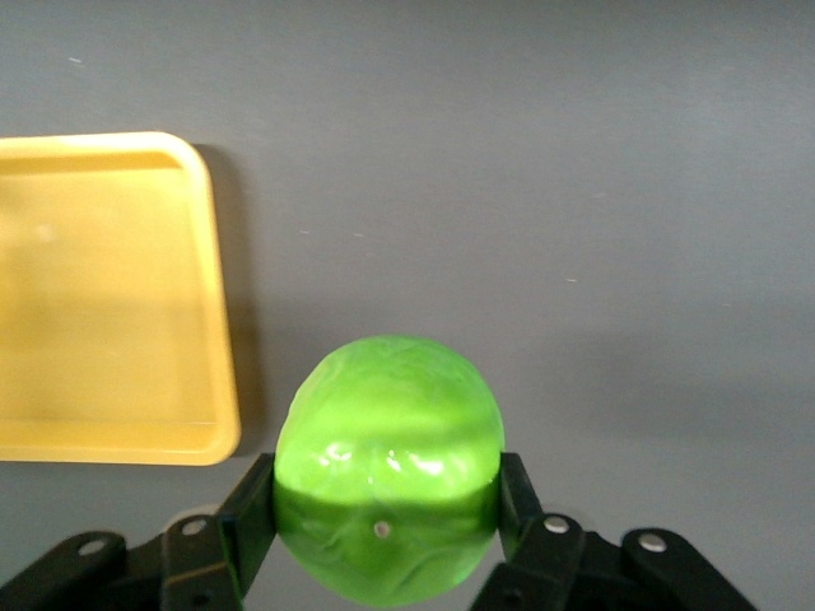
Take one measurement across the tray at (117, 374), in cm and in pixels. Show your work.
Physical span ≈ 26.6 cm
Edges: (119, 134), (119, 461)
Span in pixels = 461 − 134 = 327 px
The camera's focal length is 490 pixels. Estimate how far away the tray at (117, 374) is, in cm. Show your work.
Distance from the camera = focal length × physical span / span in pixels = 490 × 26.6 / 327 = 39.9 cm
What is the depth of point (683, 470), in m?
0.401
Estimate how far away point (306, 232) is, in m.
0.383
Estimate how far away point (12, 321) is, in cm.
42.3
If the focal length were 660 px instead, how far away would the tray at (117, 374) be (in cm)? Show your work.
Distance from the camera = focal length × physical span / span in pixels = 660 × 26.6 / 327 = 53.7 cm
